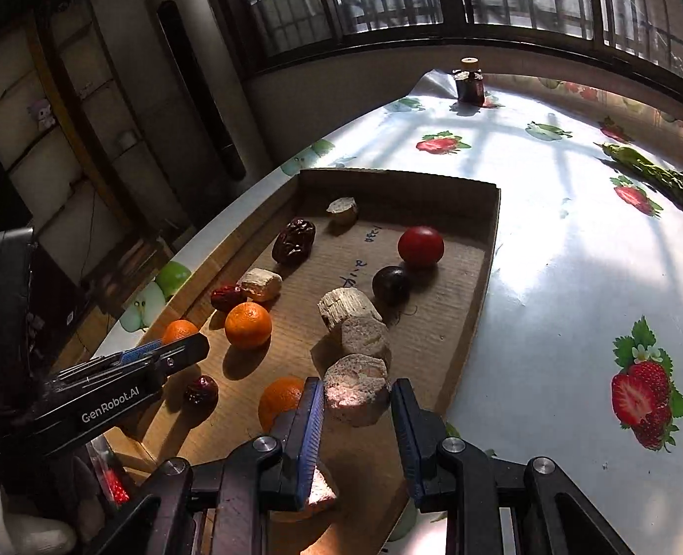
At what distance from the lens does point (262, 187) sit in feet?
1.085

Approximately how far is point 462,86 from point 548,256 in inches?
17.79

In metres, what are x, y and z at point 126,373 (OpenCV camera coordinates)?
(-0.094, 0.039, 0.103)

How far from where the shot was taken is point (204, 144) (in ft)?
5.405

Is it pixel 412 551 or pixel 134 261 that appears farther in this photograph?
pixel 134 261

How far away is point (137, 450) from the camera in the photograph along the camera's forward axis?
0.482ft

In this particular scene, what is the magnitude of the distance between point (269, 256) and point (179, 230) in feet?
6.118

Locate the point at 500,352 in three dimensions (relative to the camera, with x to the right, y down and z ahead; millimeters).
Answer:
(92, 42, 155)

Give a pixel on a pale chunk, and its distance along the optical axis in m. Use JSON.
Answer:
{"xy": [356, 386], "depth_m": 0.113}

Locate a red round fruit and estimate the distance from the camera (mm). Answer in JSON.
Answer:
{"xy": [421, 246], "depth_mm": 197}

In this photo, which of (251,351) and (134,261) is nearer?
(251,351)

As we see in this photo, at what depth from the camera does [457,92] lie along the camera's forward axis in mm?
496

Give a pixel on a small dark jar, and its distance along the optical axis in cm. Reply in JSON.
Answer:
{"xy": [469, 84], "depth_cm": 45.4}

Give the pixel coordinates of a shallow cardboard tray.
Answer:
(487, 262)

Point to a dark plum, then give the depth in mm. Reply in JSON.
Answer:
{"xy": [391, 285], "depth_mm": 185}

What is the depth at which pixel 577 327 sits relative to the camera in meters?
0.148

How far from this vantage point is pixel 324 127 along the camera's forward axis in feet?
5.146

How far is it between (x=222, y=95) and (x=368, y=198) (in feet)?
5.521

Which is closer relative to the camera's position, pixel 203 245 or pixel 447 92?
pixel 203 245

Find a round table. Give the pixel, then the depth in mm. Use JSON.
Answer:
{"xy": [581, 272], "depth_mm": 174}

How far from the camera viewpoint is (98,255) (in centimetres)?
146.9

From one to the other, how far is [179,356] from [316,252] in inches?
5.46

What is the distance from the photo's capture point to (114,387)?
0.094m
